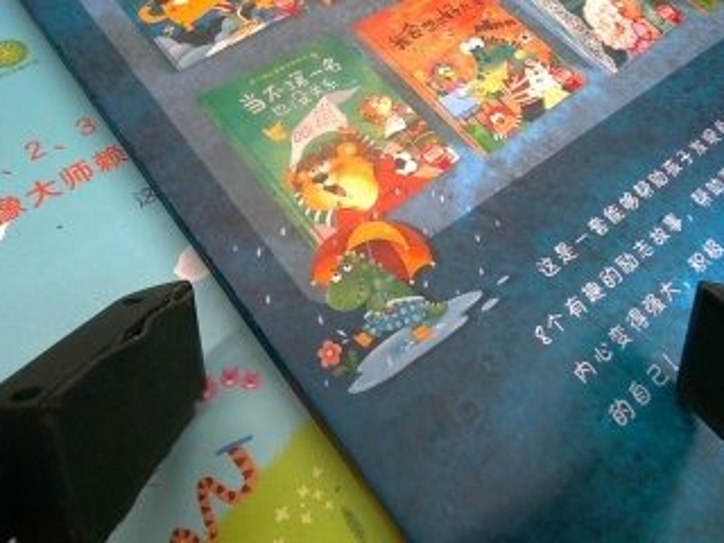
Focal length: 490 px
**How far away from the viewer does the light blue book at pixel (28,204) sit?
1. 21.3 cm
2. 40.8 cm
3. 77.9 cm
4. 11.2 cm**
4

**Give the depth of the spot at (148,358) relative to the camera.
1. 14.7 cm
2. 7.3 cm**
2

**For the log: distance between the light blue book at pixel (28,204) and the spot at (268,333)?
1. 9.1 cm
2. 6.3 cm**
2

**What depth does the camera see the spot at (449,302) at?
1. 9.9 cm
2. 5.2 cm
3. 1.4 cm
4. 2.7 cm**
1

